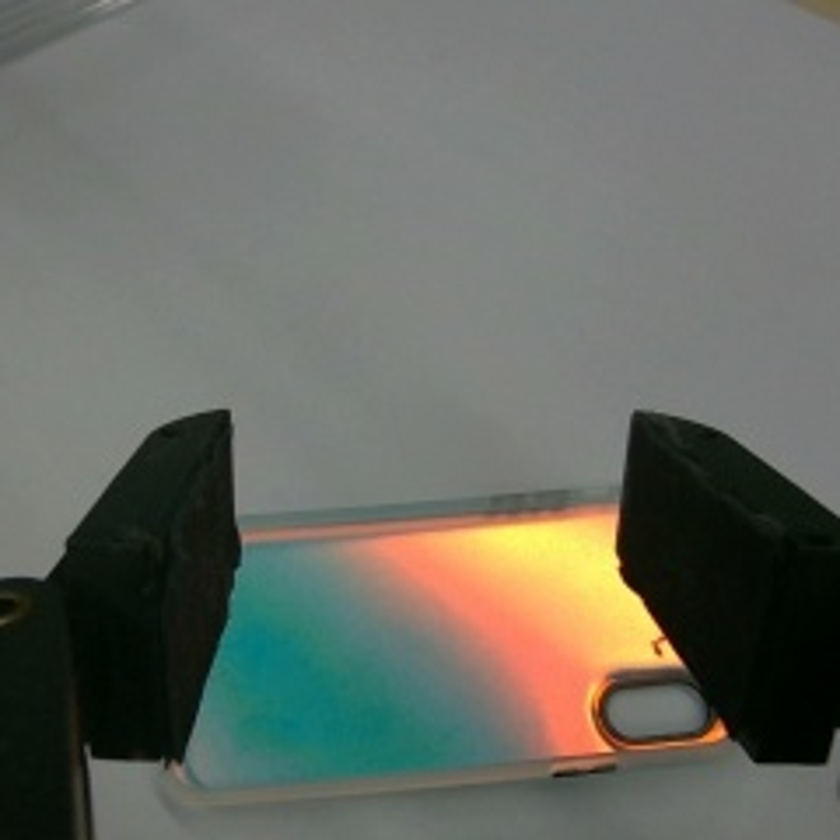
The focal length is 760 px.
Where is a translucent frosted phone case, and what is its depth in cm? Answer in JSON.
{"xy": [442, 656], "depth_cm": 20.3}
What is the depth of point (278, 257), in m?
0.278
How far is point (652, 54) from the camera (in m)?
0.335
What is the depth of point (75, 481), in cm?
23.3
